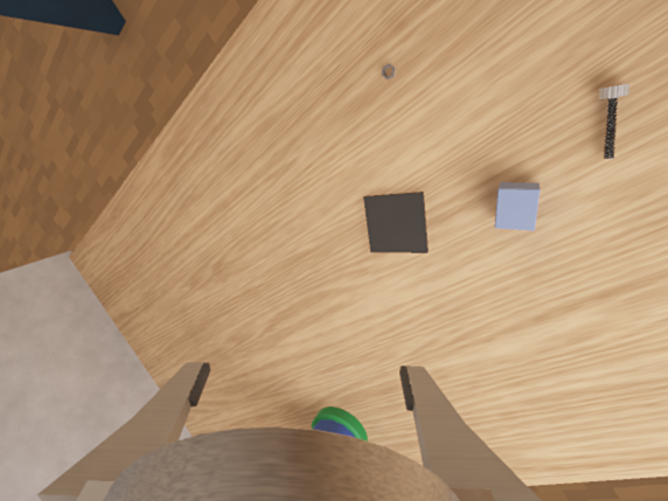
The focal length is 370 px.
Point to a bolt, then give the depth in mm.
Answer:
(612, 116), 294 mm

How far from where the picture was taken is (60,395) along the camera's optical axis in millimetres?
652

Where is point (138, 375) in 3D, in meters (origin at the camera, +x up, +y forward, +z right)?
(-0.265, 0.761, -0.413)

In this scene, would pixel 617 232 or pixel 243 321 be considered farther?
pixel 243 321

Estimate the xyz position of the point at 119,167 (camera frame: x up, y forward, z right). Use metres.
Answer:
(0.431, 1.906, -1.126)

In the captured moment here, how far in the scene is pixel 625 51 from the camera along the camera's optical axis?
0.288m

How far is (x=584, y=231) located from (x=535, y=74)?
147mm

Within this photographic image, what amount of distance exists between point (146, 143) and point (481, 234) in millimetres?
1810

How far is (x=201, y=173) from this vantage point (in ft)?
1.712

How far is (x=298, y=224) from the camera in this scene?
1.565 ft

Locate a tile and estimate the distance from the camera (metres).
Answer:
(396, 223), 0.411 metres

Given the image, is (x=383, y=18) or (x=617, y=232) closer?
(x=617, y=232)

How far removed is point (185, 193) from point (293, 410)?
0.391m

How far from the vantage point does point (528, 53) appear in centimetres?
31.4

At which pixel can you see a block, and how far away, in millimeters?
(516,206), 326 millimeters

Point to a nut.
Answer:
[384, 71]

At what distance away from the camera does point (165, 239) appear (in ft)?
1.989

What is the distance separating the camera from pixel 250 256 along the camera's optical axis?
0.533 metres

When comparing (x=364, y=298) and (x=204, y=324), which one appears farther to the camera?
(x=204, y=324)

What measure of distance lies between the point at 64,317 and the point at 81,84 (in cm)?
164.7

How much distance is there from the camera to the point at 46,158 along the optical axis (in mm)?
2175
